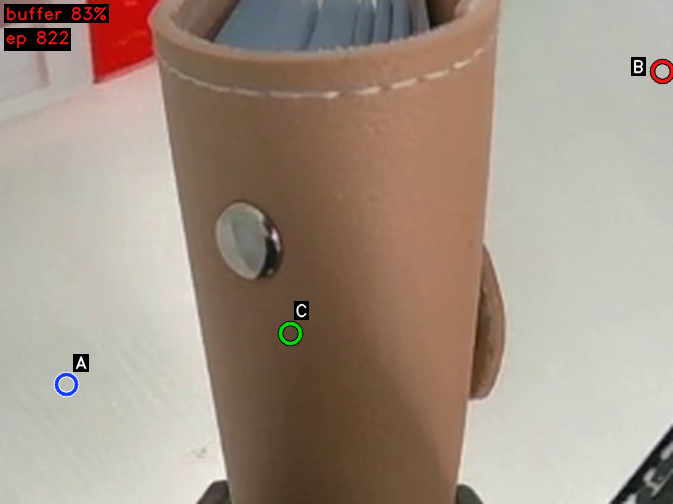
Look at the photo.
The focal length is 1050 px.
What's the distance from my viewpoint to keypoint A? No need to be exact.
13 inches
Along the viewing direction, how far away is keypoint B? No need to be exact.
20 inches
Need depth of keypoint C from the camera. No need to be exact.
3 inches
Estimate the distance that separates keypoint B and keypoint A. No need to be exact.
12 inches
